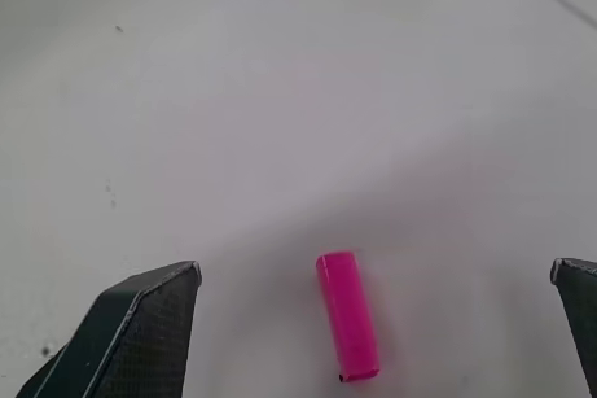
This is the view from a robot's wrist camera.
Checking: how far is the cap from my camera right now? Close to 0.122 meters.
How big is the cap along its longest side? I'd guess 0.032 meters.
The cap width? Probably around 0.010 meters.
